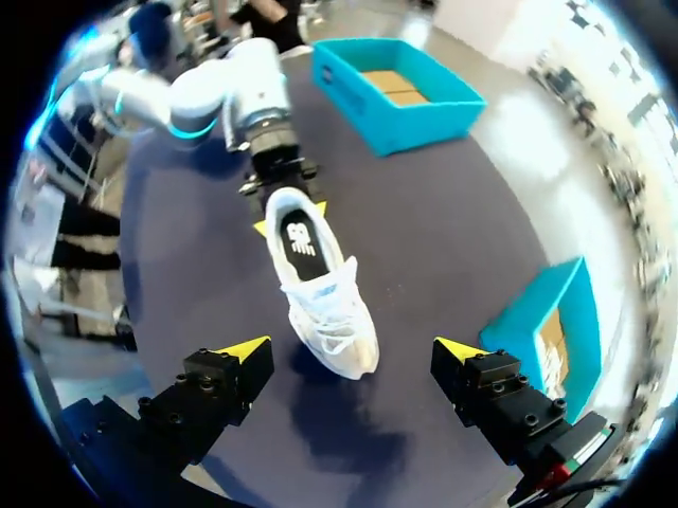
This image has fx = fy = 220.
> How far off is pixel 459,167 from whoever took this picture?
roughly 0.465 metres
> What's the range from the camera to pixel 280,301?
roughly 0.342 metres
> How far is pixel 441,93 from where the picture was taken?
roughly 0.466 metres
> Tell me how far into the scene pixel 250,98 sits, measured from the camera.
roughly 0.245 metres
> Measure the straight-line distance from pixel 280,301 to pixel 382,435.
roughly 0.301 metres
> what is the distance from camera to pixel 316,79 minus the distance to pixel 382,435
roughly 0.168 metres
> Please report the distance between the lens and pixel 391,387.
roughly 0.329 metres
